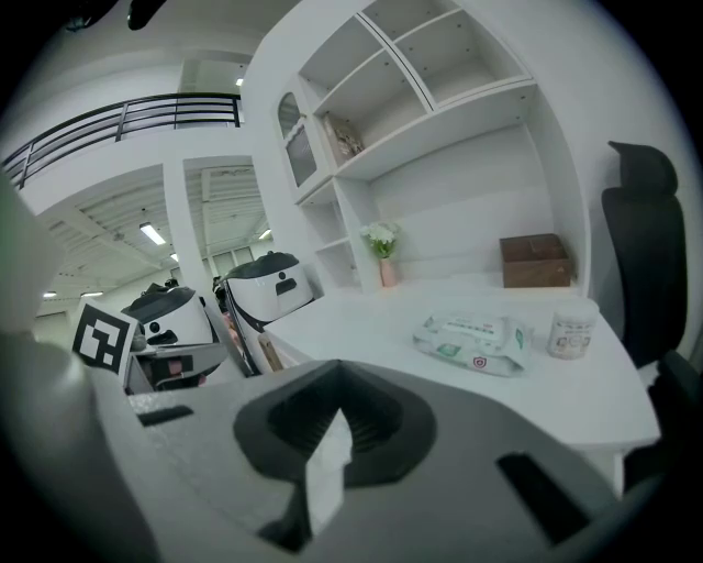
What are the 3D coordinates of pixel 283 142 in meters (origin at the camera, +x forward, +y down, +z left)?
(0.662, -0.705, 0.319)

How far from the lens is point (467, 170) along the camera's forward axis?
45.4 centimetres

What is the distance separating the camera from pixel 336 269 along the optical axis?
0.913 m

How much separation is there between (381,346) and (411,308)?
0.180 metres

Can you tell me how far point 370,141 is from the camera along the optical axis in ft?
2.074

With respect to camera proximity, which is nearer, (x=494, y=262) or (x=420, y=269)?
(x=494, y=262)

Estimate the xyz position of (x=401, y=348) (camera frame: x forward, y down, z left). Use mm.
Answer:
(316, 136, -111)

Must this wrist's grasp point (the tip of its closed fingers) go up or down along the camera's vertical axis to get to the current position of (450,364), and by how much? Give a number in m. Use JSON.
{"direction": "down", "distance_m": 0.083}

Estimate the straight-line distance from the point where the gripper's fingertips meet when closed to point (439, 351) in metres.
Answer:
0.210

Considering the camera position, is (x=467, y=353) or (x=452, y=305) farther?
(x=452, y=305)

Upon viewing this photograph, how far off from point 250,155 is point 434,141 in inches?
76.51

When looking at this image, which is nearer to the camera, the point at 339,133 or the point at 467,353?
the point at 467,353

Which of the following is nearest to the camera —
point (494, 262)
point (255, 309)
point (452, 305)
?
point (452, 305)

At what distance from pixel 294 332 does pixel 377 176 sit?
0.748 metres

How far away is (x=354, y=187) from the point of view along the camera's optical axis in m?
0.645

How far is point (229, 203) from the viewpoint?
2.556 m

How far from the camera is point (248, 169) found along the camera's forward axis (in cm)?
190.7

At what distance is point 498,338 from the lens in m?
0.189

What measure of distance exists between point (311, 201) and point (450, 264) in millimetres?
695

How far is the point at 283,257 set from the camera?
1.095 meters

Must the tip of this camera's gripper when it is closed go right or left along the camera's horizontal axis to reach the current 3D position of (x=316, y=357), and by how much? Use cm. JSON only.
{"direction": "left", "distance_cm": 6.3}

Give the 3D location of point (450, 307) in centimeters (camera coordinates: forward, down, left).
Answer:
(39.2, 6.8, -27.3)

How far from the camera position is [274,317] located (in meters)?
0.975

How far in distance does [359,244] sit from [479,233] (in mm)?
464

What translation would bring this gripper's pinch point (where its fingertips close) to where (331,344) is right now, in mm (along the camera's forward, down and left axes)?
(297, 107, 33)

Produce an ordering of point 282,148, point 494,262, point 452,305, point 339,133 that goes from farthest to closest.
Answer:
1. point 282,148
2. point 339,133
3. point 494,262
4. point 452,305

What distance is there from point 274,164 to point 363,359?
1.606 m
